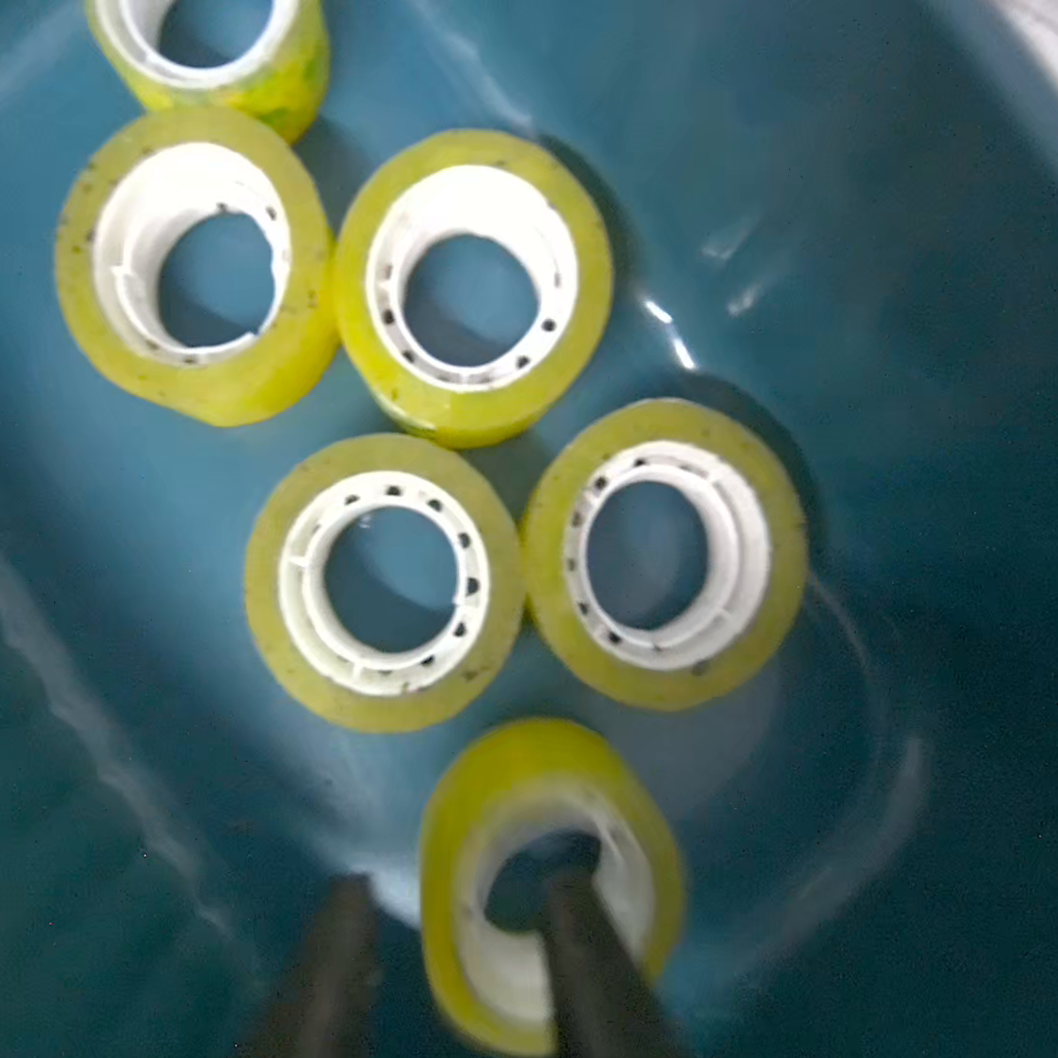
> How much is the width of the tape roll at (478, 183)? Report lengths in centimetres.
4.8 centimetres.
